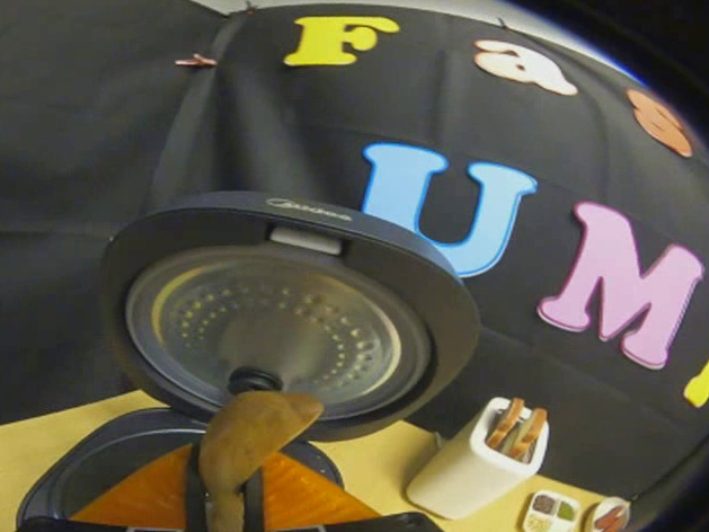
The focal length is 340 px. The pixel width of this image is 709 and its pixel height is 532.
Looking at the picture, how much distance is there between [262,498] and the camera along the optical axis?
81mm

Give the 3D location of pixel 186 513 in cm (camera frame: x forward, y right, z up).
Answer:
(6.3, -4.0, -7.9)

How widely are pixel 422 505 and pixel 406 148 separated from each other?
72.3 cm

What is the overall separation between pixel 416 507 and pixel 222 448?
0.464 m

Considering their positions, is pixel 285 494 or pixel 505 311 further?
pixel 505 311

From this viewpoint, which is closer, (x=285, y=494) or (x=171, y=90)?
(x=285, y=494)

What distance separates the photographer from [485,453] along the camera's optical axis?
345mm

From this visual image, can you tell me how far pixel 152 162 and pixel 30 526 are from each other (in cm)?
85.6

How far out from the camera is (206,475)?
88 millimetres

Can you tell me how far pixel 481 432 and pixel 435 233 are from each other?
1.402 ft

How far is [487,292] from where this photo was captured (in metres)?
0.642

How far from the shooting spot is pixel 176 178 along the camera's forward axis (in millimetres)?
715

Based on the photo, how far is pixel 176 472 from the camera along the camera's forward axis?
0.287 ft

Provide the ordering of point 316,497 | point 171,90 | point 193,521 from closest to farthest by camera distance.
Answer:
point 193,521, point 316,497, point 171,90

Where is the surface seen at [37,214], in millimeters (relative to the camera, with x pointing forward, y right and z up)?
(483, -636, 173)

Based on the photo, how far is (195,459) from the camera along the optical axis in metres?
0.101

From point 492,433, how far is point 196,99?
940mm

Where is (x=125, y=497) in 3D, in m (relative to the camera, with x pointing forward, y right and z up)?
(0.063, -0.063, -0.081)

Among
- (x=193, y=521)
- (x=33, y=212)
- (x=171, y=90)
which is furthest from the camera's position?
(x=171, y=90)

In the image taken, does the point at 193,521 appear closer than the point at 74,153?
Yes

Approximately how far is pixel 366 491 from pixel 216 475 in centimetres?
46.5

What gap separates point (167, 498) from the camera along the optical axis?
6.8 cm

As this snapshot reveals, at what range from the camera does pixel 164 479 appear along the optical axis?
0.080 m
